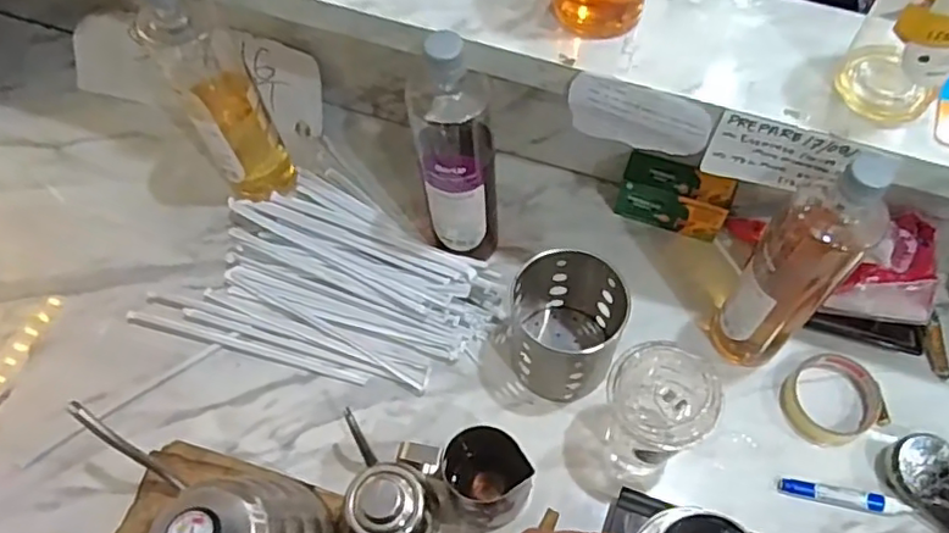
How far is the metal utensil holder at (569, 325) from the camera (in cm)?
63.9
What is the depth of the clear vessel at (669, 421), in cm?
59.2
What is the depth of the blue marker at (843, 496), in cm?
62.9
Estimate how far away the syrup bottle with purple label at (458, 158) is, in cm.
61.6
